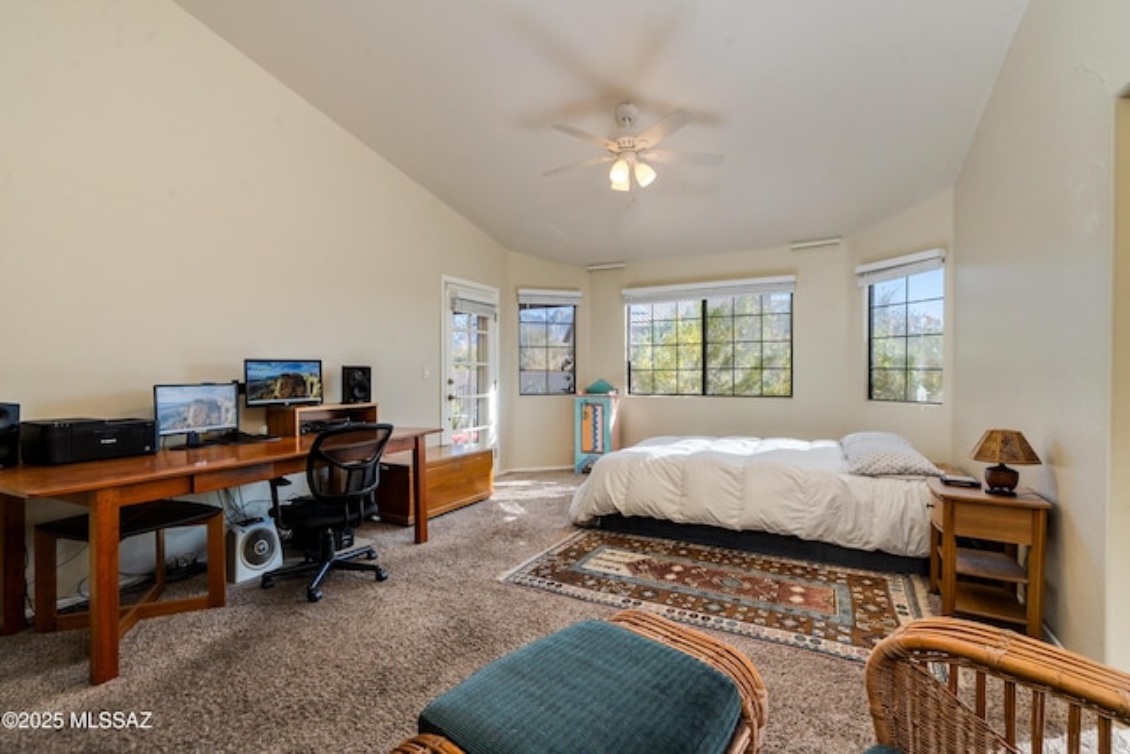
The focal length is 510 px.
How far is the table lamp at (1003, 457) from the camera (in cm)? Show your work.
Endpoints: (972, 458), (1040, 458)
Physical span: about 29.9 cm
Span in the image = 1040 - 972 = 68 px
Depth = focal length * physical span / span in the image = 510 * 29.9 / 68 = 224.2 cm
